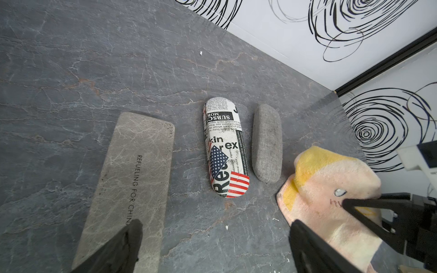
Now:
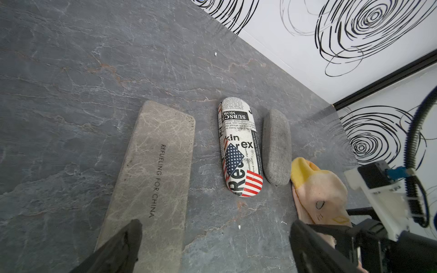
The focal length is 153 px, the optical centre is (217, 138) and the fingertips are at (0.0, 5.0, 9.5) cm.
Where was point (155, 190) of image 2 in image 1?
[131, 201]
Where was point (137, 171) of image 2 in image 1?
[112, 184]
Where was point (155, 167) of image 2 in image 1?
[131, 179]
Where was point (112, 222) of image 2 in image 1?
[87, 236]
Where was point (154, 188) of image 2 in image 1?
[130, 199]
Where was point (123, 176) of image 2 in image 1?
[98, 191]
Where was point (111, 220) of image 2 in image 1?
[86, 234]
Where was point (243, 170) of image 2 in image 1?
[227, 172]
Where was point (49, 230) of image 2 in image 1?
[33, 245]
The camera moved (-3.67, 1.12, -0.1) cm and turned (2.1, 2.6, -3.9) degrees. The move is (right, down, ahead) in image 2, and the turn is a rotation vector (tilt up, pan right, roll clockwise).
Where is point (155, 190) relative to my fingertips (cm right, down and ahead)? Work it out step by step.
Same point in image 1: (131, 201)
Lens distortion: small
With the camera's turn undone = (131, 201) rotated by (-2.1, -2.6, 3.9) degrees = (116, 203)
Parallax in x = 116 − 155 = -39 px
Pixels from centre = 116 − 217 = -101 px
Depth = (focal length × move right − pixels from centre × move ahead) / parallax = (153 × (-3.67) − (-101) × (-0.1)) / (-39) = (-561.51 − 10.1) / (-39) = -571.61 / (-39) = 14.7 cm
Right of the camera ≈ -6.0 cm
Down from the camera ≈ 4.7 cm
From the fingertips = (right, down, depth) − fingertips = (-6.0, 4.7, 14.7) − (0.0, 5.0, 9.5) = (-6.0, -0.3, 5.2) cm
Would closing now pinch that exact spot? no
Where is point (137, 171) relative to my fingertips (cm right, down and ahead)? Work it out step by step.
Same point in image 1: (112, 184)
Lens distortion: small
With the camera's turn undone = (112, 184) rotated by (-2.1, -2.6, 3.9) degrees = (97, 184)
Parallax in x = 97 − 137 = -40 px
Pixels from centre = 97 − 217 = -120 px
Depth = (focal length × move right − pixels from centre × move ahead) / parallax = (153 × (-3.67) − (-120) × (-0.1)) / (-40) = (-561.51 − 12) / (-40) = -573.51 / (-40) = 14.3 cm
Right of the camera ≈ -7.4 cm
Down from the camera ≈ 2.9 cm
From the fingertips = (right, down, depth) − fingertips = (-7.4, 2.9, 14.3) − (0.0, 5.0, 9.5) = (-7.4, -2.1, 4.8) cm
Would closing now pinch that exact spot? no
